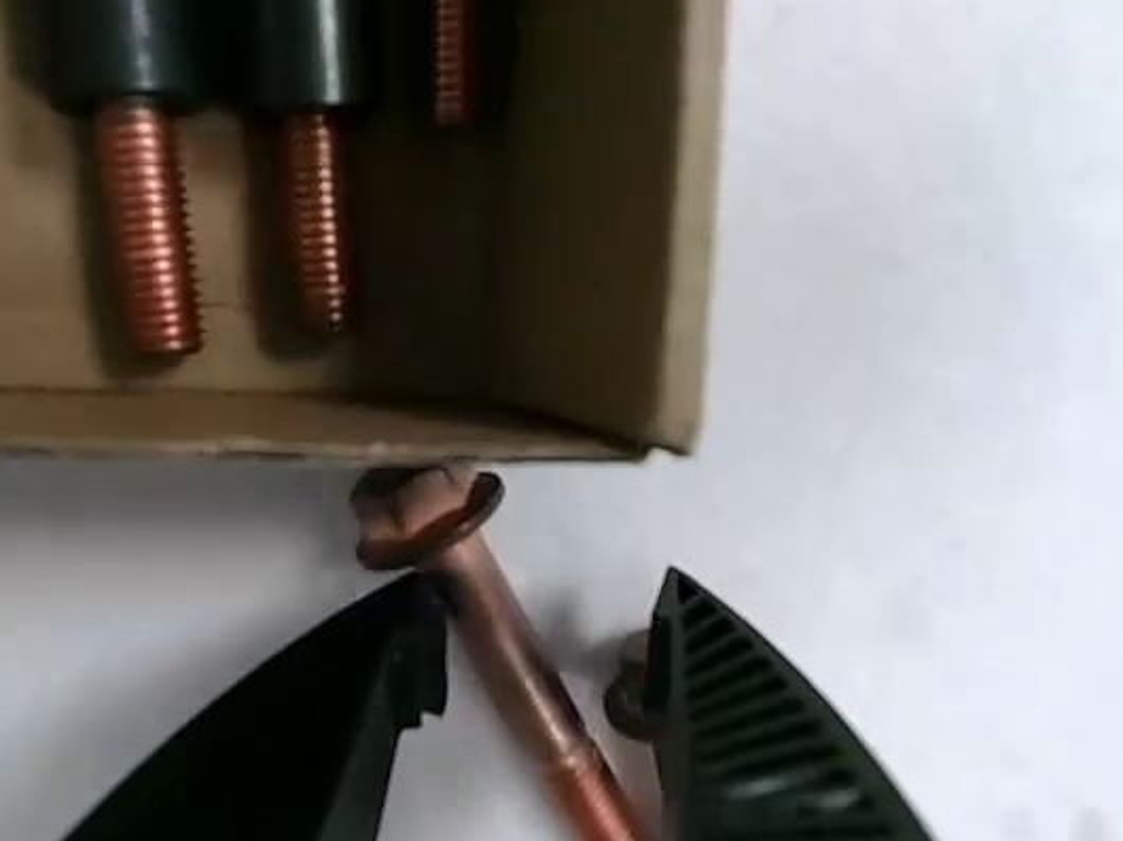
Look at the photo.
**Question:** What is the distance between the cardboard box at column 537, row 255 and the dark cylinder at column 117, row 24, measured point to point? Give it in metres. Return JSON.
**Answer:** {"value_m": 0.055}

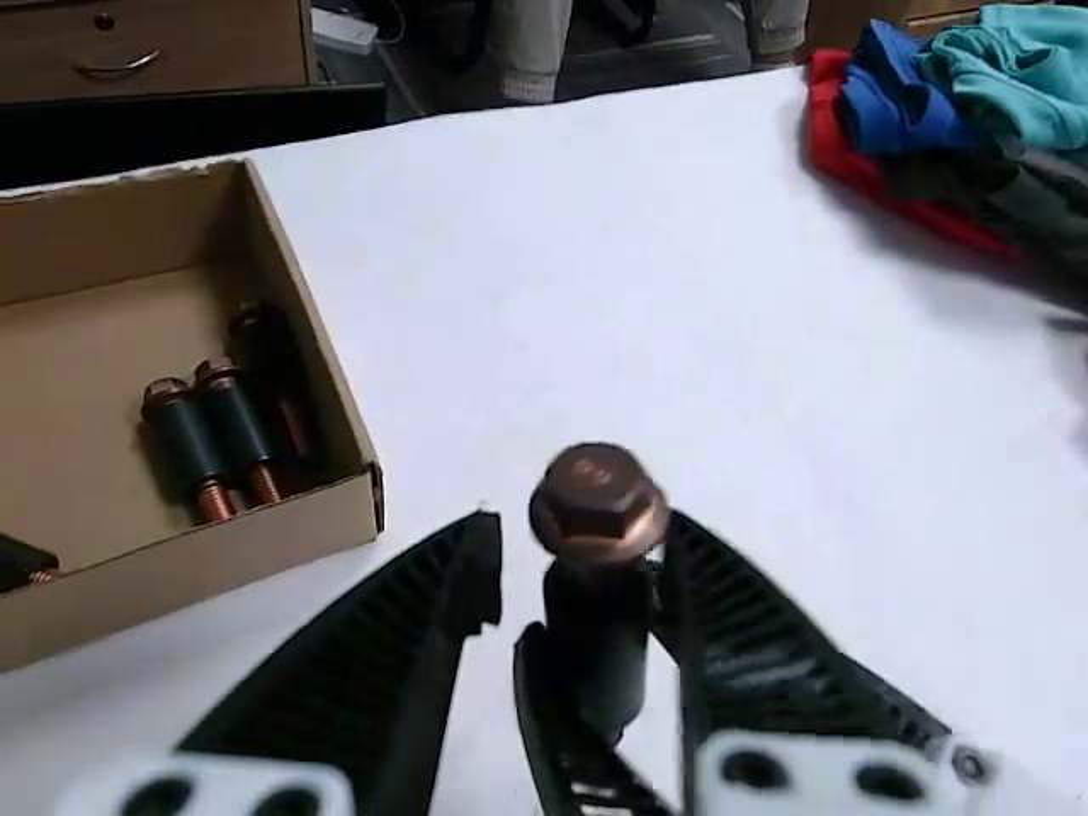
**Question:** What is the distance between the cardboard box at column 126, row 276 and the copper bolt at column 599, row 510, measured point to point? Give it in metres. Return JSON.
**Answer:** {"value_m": 0.293}

